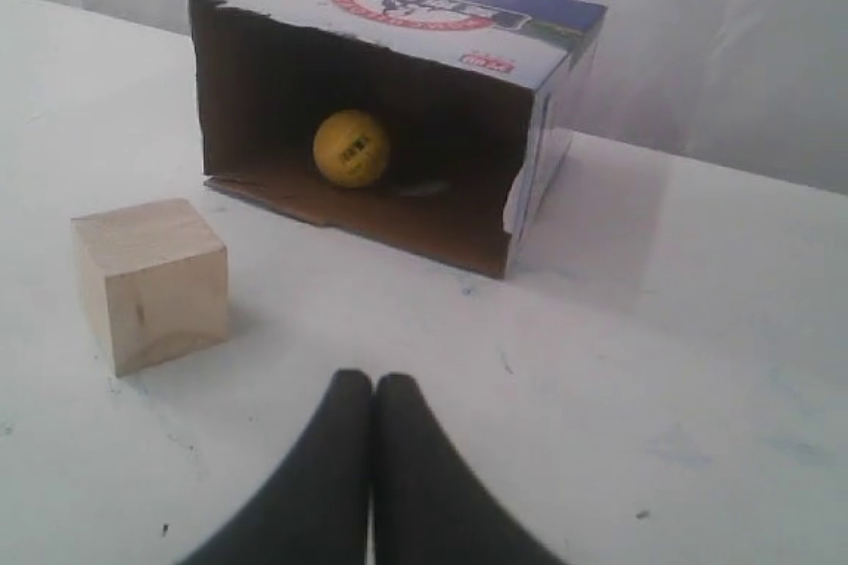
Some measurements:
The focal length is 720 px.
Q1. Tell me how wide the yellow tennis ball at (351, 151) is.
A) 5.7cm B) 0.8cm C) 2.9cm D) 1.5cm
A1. A) 5.7cm

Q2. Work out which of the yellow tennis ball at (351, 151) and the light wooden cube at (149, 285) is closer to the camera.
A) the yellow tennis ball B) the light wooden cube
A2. B) the light wooden cube

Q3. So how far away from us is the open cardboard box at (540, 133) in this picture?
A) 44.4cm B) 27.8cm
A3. A) 44.4cm

